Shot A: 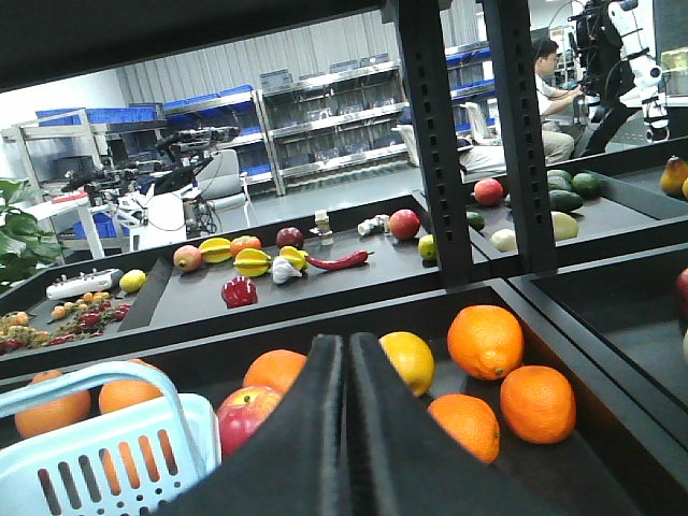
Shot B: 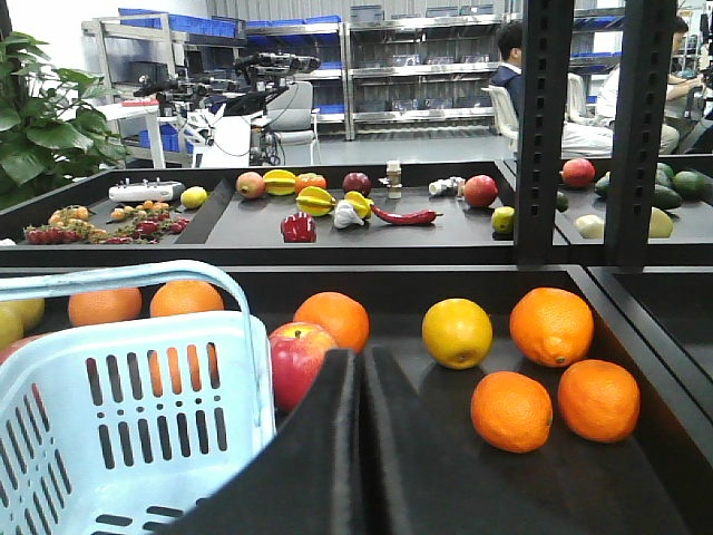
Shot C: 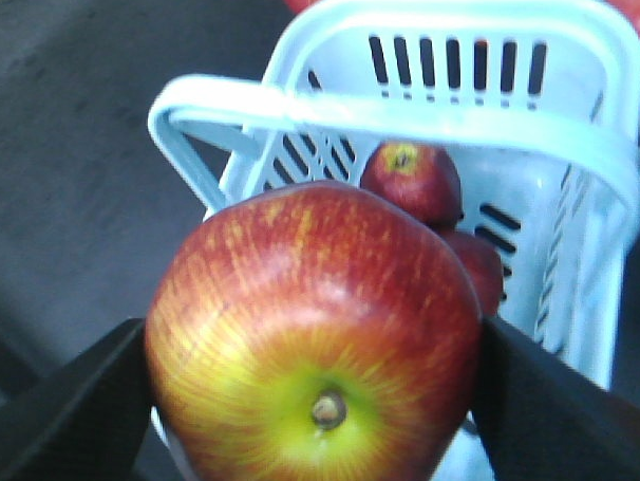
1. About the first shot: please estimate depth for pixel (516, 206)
32.5 in
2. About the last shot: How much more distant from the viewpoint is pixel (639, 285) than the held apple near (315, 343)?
10.4 in
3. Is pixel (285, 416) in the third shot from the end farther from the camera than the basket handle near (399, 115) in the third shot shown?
nope
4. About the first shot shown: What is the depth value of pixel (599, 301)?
31.2 in
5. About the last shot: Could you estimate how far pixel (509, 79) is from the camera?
13.5 in
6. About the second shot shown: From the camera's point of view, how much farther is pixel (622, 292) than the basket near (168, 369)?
8.6 in
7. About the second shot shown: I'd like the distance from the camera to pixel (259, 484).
2.7 in
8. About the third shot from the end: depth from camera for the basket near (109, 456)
18.7 in
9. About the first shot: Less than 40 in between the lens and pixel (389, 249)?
nope
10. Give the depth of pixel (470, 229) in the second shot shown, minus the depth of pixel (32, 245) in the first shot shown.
-47.0 in
